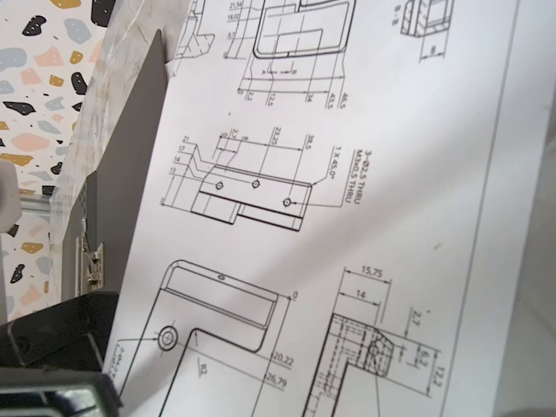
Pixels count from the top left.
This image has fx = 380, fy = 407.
Input: which of point <294, 90> and point <435, 51> does the camera see from farther away
Output: point <294, 90>
Input: Need depth of point <424, 212> from the camera. Answer in centimeters.
Output: 11.0
Input: How far back from the lens is point <530, 173> in centimeters?
Output: 9.0
